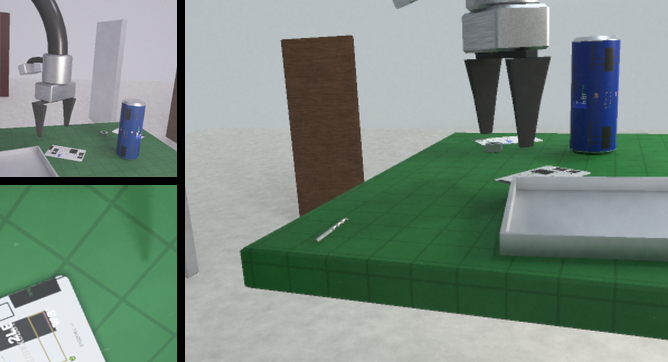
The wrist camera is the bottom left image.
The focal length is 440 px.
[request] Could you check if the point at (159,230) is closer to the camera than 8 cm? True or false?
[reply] False
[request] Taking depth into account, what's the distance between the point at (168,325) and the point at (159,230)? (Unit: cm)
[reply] 4.3 cm
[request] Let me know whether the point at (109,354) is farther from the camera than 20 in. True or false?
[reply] False
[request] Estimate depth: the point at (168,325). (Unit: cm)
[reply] 19.3 cm
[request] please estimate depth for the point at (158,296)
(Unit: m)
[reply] 0.187 m
